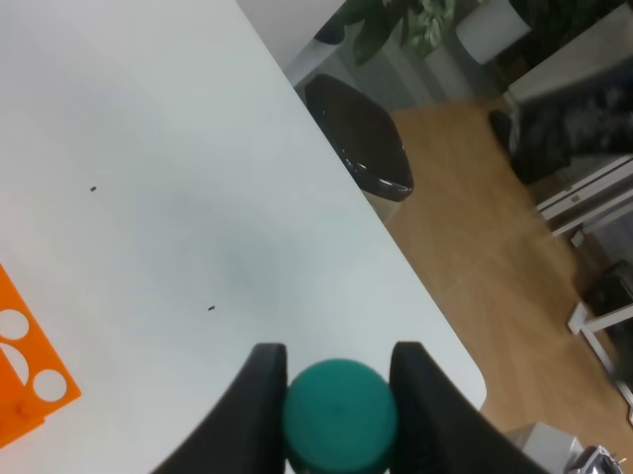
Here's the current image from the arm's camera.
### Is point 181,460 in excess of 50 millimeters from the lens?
yes

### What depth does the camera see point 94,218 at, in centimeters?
32.9 centimeters

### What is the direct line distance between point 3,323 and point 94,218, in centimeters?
7.6 centimeters

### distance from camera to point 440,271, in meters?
2.254 meters

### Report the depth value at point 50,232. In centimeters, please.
30.9 centimeters

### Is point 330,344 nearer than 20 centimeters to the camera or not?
no

